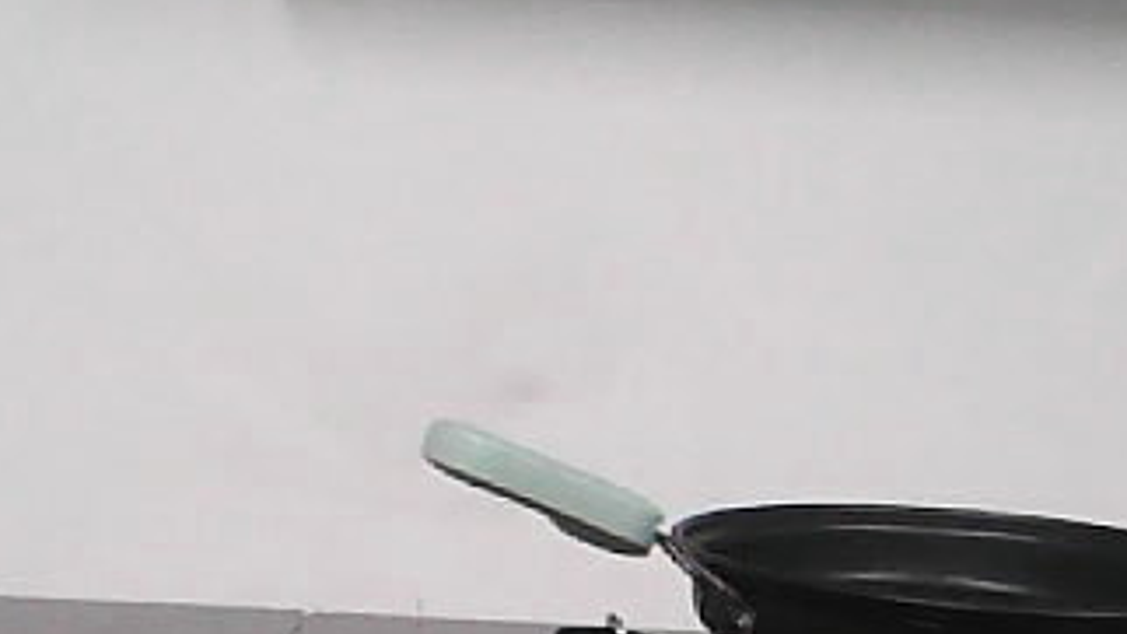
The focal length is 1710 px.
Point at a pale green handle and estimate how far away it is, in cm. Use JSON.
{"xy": [600, 513], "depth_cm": 42.8}
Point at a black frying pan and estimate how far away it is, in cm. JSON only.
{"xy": [792, 600], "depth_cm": 41.7}
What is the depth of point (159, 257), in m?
0.724
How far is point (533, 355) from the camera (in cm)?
73.7
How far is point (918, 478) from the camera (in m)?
0.749
